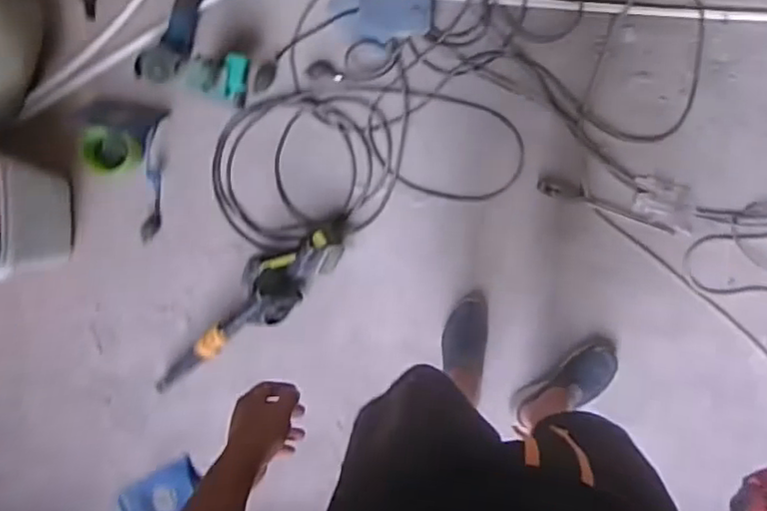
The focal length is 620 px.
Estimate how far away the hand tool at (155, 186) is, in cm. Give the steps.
Edges: (156, 121), (149, 241)
Actual span parallel to the image plane ≈ 31.4 cm
Span in the image = √((156 - 149)² + (241 - 121)²) = 120 px
Depth = focal length · actual span / span in the image = 620 · 31.4 / 120 = 162.2 cm
